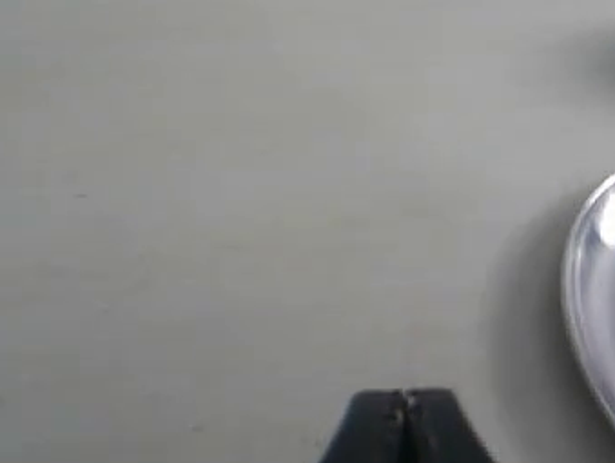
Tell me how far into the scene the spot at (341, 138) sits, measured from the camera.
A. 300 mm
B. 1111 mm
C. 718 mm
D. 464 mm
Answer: D
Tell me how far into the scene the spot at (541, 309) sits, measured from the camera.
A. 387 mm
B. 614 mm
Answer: A
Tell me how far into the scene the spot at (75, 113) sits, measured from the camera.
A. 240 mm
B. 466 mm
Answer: B
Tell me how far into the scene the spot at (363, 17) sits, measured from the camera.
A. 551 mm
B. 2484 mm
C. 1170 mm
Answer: A
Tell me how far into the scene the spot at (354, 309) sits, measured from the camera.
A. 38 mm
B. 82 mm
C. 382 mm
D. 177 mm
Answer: C
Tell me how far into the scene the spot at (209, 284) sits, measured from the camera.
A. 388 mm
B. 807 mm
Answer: A
